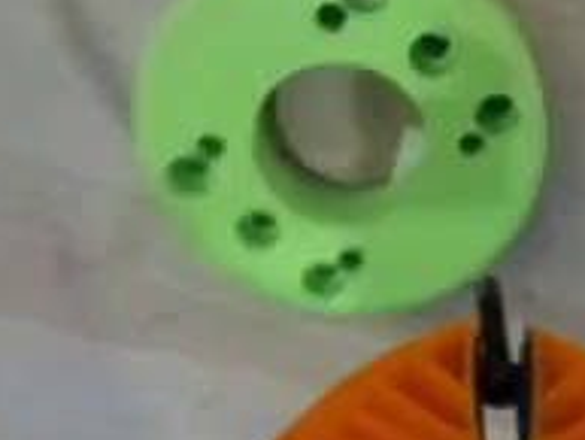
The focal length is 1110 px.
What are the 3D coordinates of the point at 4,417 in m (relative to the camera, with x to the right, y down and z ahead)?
(-0.077, 0.054, 0.317)

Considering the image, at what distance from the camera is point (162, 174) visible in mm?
253

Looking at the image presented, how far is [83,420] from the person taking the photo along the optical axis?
31.4 cm

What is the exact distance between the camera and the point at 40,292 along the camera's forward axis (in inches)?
11.68

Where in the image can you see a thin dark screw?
(492,350)

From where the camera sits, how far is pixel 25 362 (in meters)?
0.31

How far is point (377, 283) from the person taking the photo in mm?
259

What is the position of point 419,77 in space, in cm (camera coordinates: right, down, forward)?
(2.7, -3.0, 23.4)

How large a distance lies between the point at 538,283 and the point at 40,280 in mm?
126

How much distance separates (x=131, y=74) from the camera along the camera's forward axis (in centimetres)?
26.5

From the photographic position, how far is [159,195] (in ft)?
0.91

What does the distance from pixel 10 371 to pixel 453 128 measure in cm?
14.3

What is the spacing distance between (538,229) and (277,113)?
0.07 m

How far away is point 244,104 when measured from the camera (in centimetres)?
24.2
